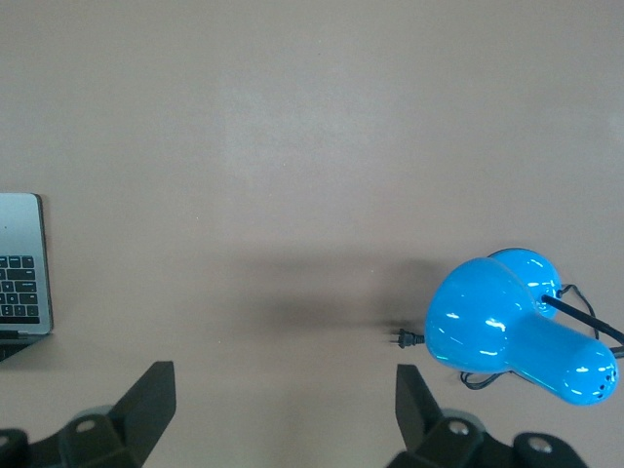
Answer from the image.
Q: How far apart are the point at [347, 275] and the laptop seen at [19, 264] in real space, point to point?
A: It comes to 48.0 centimeters.
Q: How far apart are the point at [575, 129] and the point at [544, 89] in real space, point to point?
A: It comes to 7.3 centimeters.
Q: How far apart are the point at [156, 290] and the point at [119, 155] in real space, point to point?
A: It comes to 20.2 centimeters.
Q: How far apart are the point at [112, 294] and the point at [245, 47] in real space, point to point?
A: It comes to 40.8 centimeters.
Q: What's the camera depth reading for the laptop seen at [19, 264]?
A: Around 54.5 centimeters.
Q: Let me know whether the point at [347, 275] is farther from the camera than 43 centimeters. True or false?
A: true
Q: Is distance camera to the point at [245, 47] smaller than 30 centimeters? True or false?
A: false
